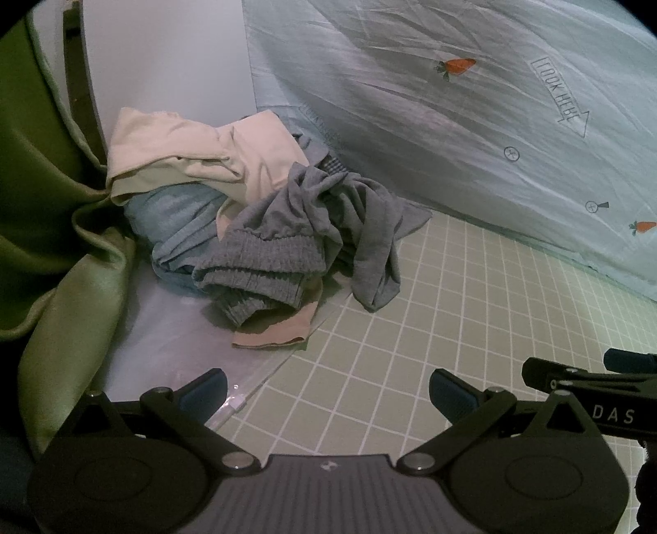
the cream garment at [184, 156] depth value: 32.4 cm
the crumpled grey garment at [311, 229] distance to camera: 33.4 cm
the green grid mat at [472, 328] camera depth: 37.3 cm
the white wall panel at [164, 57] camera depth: 35.8 cm
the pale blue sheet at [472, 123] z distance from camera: 42.7 cm
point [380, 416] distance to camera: 28.5 cm
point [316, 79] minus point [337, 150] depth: -12.1 cm
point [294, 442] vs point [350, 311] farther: point [350, 311]
